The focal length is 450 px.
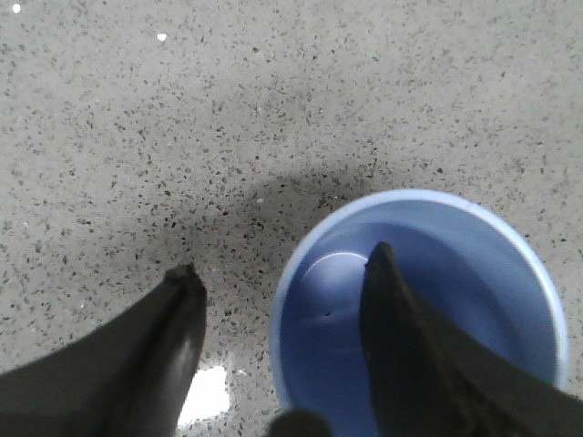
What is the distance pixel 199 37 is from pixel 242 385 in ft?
0.579

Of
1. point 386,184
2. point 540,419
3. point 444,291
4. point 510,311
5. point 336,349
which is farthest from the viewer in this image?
point 386,184

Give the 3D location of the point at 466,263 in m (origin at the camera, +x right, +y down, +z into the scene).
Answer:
(0.056, 0.021, 0.144)

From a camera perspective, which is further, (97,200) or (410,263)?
(97,200)

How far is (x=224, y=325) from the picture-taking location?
0.705ft

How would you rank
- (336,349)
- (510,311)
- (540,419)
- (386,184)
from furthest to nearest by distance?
(386,184) > (336,349) > (510,311) > (540,419)

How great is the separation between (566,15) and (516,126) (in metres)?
0.074

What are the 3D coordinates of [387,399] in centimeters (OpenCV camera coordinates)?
(2.1, 4.5, 10.1)

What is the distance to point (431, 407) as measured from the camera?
0.263ft

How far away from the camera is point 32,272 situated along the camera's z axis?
0.699 feet

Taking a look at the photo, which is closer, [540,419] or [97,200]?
[540,419]

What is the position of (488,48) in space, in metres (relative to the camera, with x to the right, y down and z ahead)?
(0.107, -0.082, 0.246)

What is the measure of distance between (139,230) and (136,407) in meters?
0.152

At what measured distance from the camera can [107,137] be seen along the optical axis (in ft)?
0.739

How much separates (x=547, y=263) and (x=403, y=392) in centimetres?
17.4

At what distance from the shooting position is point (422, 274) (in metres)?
0.170

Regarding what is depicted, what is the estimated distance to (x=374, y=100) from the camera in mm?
237

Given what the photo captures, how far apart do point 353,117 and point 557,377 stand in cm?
15.3

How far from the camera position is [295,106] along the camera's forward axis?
23.4 centimetres

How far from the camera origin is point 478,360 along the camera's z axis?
0.077 m

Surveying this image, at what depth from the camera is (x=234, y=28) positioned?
239 millimetres

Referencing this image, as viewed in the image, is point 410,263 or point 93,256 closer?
point 410,263

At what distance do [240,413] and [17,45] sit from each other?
21.4 cm
